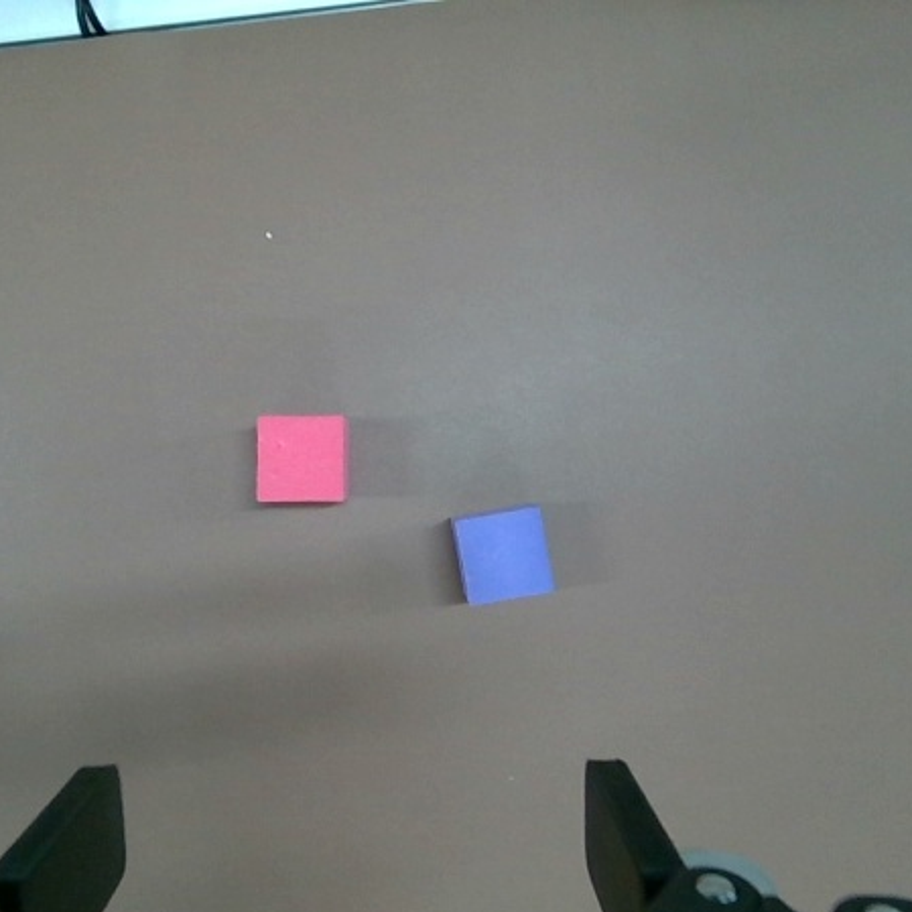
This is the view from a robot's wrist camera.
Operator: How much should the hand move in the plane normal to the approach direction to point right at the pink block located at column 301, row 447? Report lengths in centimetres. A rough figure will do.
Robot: 6cm left, 5cm up
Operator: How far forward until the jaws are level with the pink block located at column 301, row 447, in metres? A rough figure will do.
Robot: approx. 0.38m
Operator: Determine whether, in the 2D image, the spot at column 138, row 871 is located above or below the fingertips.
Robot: below
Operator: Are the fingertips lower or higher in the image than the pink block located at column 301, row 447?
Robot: lower
